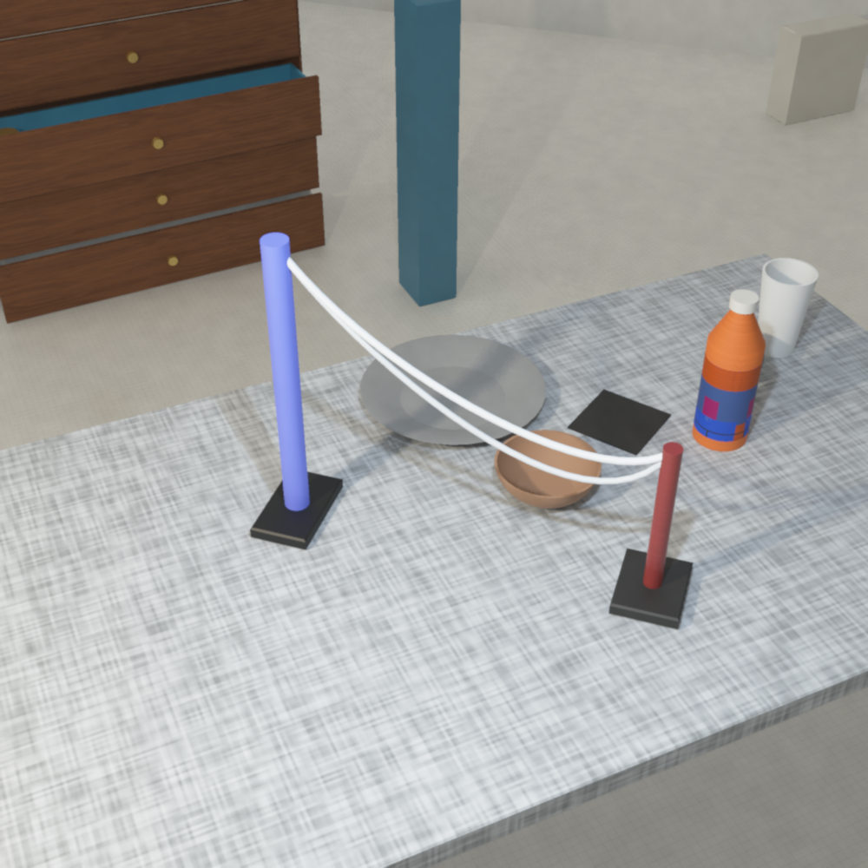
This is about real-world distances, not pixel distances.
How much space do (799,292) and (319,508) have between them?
64.8 centimetres

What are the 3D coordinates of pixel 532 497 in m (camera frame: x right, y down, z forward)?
(0.105, 0.068, 1.330)

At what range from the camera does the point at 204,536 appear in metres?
1.334

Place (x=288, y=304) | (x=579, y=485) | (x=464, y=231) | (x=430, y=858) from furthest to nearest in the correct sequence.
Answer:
(x=464, y=231), (x=579, y=485), (x=288, y=304), (x=430, y=858)

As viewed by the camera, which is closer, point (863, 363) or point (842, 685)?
point (842, 685)

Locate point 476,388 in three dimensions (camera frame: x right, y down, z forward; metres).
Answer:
(0.053, -0.056, 1.538)

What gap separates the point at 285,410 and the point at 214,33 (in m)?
2.073

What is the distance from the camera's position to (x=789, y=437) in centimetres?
147.1

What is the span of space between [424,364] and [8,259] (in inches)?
78.78

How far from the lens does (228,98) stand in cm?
303.5

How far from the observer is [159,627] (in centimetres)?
123.2

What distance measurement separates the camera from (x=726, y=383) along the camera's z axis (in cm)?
139.1

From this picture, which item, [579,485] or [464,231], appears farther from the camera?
[464,231]

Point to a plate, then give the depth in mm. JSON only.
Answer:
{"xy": [465, 374], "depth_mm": 1561}

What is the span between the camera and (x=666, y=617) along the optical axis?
1225 millimetres

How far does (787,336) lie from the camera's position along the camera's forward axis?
5.165 ft

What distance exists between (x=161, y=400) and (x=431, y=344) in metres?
1.441

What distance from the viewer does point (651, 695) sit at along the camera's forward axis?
1166 millimetres

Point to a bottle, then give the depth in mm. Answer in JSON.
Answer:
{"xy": [730, 377], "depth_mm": 1384}
